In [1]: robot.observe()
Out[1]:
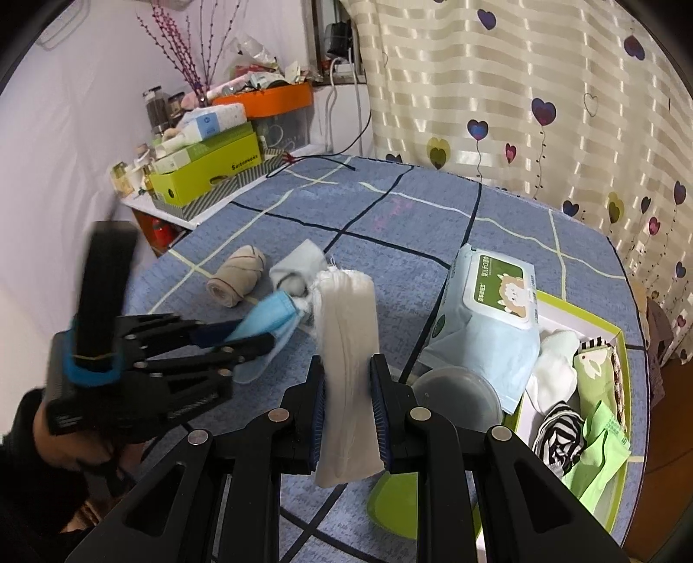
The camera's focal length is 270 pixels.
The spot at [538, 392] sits eighteen centimetres from the camera.
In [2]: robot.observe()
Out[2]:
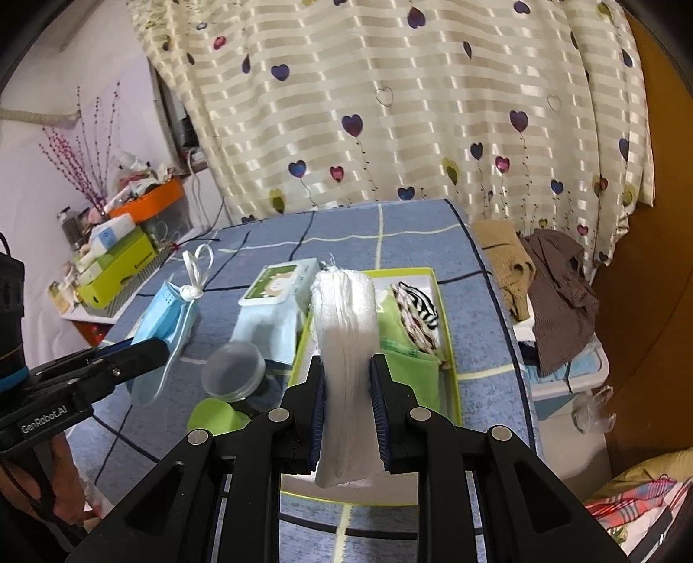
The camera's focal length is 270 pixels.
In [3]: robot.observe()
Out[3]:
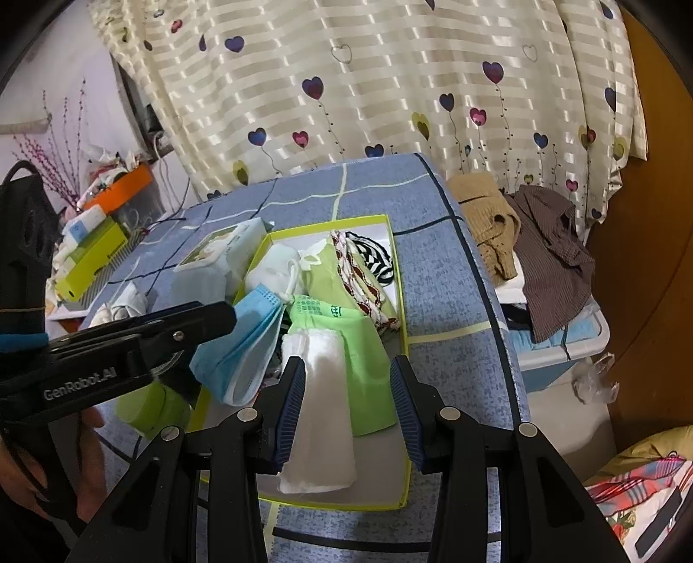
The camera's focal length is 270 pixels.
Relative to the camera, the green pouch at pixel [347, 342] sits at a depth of seventeen centimetres.
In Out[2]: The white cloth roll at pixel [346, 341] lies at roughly eleven centimetres from the camera.
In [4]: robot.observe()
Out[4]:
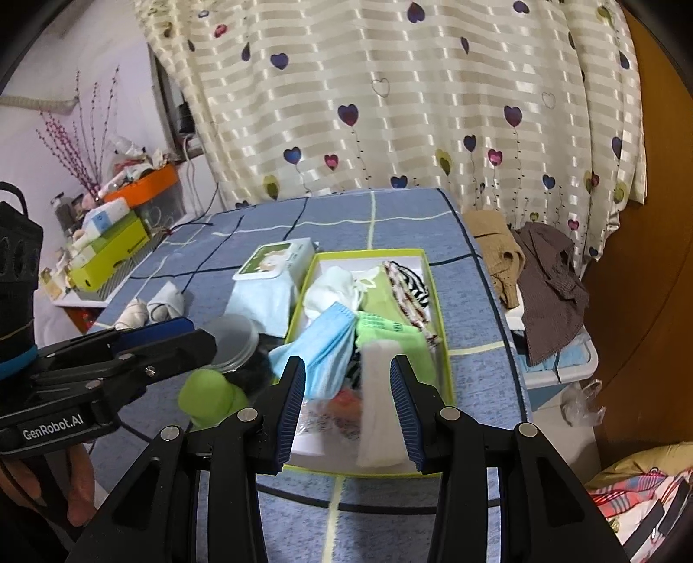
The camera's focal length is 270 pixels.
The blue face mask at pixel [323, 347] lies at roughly twenty-one centimetres from the camera.
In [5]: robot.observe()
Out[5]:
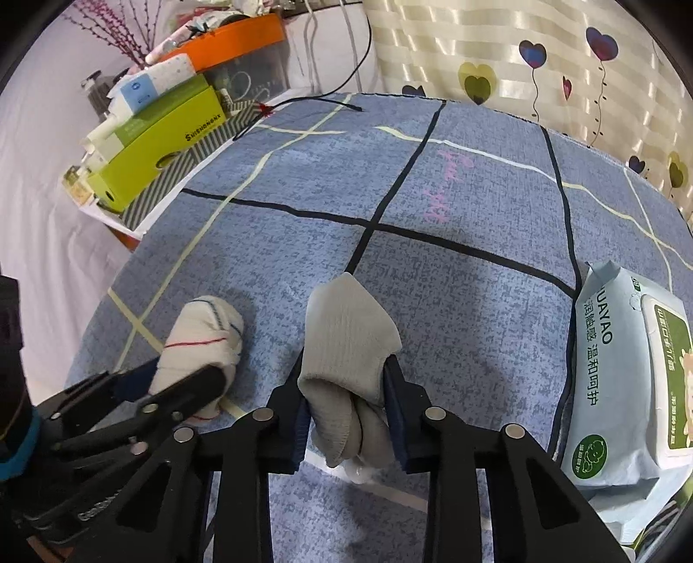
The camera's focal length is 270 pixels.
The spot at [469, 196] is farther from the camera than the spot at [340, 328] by nine centimetres.
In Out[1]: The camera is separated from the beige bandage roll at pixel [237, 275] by twenty-nine centimetres.
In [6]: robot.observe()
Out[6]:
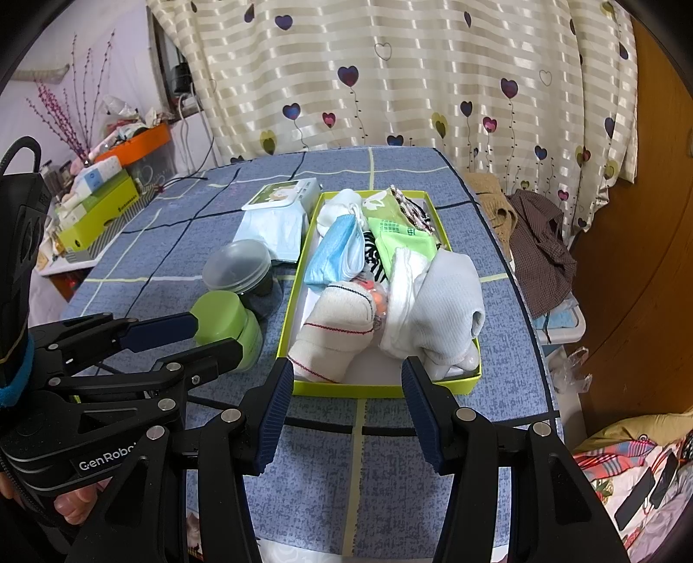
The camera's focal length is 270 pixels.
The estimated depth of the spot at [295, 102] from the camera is fifty-five centimetres.
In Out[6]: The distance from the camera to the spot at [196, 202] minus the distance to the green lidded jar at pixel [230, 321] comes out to thirty-one centimetres.
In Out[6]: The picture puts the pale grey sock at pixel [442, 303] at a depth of eighteen centimetres.
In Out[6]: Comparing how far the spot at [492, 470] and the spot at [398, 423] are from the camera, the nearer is the spot at [492, 470].
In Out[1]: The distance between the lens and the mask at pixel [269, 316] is twenty-one centimetres.
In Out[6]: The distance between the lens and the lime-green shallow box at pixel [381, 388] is eighteen centimetres.
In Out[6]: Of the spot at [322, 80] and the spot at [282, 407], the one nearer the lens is the spot at [282, 407].
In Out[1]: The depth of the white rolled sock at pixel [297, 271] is twenty-five centimetres.
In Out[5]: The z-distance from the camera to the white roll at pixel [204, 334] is thirteen centimetres.
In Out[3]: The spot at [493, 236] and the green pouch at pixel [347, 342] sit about thirty-nine centimetres from each other.
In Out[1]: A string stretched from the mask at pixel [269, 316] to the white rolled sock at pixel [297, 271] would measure six centimetres.
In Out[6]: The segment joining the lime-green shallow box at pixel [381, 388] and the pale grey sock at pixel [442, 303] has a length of seven centimetres.
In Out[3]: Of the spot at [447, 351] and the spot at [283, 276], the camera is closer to the spot at [447, 351].
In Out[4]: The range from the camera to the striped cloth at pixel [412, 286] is thirty centimetres.
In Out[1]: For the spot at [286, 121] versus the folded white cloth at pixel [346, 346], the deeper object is the spot at [286, 121].
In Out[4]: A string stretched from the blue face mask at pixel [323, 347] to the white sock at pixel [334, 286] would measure ten centimetres.
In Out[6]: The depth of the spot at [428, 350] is eighteen centimetres.
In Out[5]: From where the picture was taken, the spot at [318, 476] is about twelve centimetres away.
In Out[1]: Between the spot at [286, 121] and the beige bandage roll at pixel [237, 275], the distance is sixty centimetres.
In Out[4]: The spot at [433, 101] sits fifty-one centimetres from the camera.
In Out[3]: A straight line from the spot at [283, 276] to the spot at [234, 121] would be fifty-five centimetres long.
